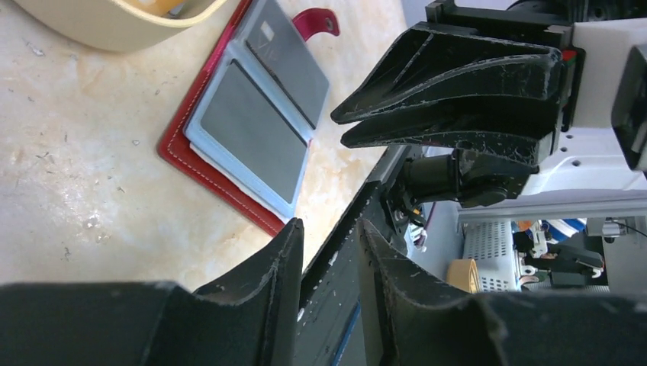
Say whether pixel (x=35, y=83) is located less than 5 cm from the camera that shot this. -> no
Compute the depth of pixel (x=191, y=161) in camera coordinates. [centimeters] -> 16.7 cm
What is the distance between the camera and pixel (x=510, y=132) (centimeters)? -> 18.5 cm
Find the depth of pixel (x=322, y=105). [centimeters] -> 27.0 cm
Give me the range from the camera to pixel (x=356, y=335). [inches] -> 11.6 in
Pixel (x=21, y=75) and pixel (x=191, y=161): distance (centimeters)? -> 7.0 cm
